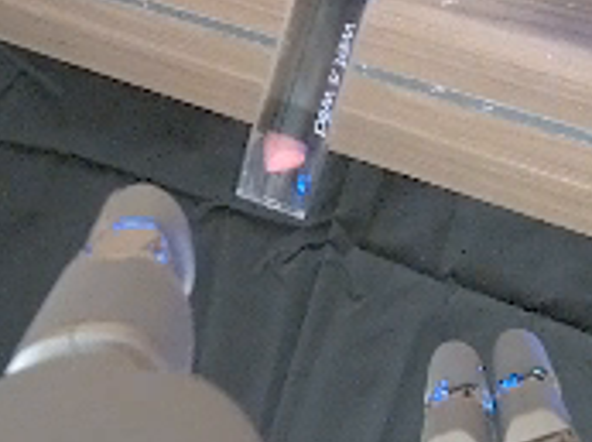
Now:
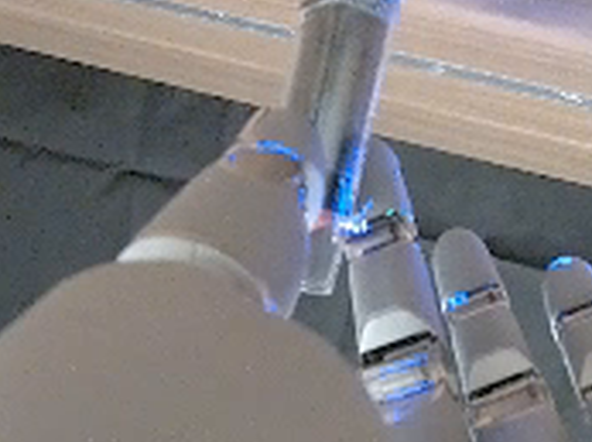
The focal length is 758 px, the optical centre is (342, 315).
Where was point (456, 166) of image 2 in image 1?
[526, 228]
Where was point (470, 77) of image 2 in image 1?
[515, 117]
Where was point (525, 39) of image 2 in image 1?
[551, 73]
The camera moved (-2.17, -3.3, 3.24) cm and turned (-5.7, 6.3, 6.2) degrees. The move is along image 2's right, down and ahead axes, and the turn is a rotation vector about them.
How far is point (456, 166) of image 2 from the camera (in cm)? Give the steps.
Same point in image 1: (526, 228)
Lens distortion: small, but non-square pixels can throw off triangulation
Estimated depth ≈ 63.0 cm
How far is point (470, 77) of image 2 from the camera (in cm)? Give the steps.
Same point in image 1: (515, 117)
Lens distortion: small, but non-square pixels can throw off triangulation
Estimated depth ≈ 29.9 cm
